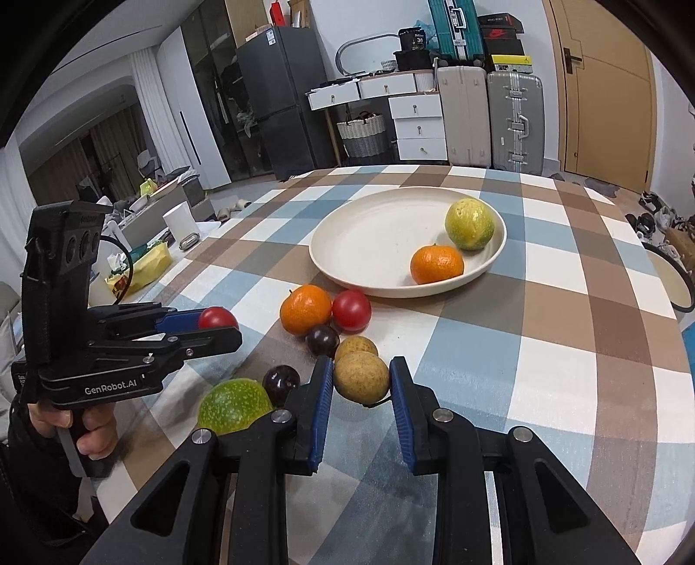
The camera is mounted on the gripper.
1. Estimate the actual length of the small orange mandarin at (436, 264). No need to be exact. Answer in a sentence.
The estimate for the length of the small orange mandarin at (436, 264) is 42 mm.
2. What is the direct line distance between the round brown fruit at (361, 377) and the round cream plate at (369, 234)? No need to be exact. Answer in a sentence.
The vector from the round brown fruit at (361, 377) to the round cream plate at (369, 234) has a length of 218 mm.
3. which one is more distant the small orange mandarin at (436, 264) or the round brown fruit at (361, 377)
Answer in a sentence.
Of the small orange mandarin at (436, 264) and the round brown fruit at (361, 377), the more remote from the camera is the small orange mandarin.
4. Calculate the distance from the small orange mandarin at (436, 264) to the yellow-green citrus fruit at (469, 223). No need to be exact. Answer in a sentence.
Measured point to point, the small orange mandarin at (436, 264) and the yellow-green citrus fruit at (469, 223) are 63 mm apart.
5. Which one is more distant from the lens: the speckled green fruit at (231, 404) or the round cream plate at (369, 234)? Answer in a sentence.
Checking the speckled green fruit at (231, 404) against the round cream plate at (369, 234), the farther from the camera turns out to be the round cream plate.
